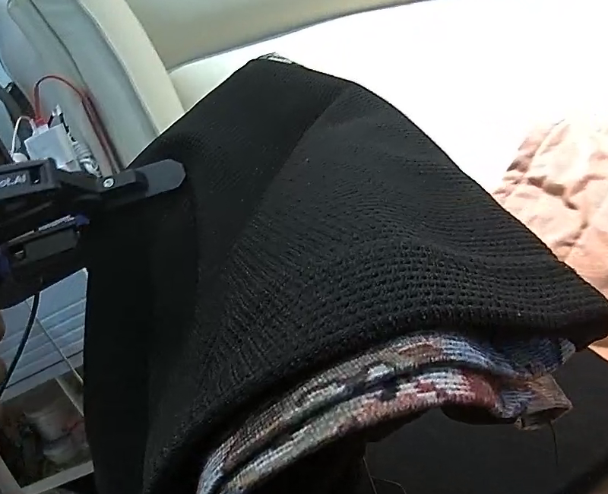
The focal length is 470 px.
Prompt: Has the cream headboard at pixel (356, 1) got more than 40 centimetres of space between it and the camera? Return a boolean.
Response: true

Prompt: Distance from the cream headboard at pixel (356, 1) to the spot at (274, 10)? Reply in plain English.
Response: Straight-line distance, the spot at (274, 10) to the cream headboard at pixel (356, 1): 13.0 centimetres.

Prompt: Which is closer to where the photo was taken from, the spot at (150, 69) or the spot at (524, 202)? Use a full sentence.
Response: Measured from the camera, the closer of the spot at (150, 69) and the spot at (524, 202) is the spot at (524, 202).

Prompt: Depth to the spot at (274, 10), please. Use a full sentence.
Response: From the viewpoint of this photo, the spot at (274, 10) is 67.1 centimetres away.

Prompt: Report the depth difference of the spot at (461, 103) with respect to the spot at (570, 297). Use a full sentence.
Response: The spot at (461, 103) sits deeper in the scene than the spot at (570, 297), by 65.9 centimetres.

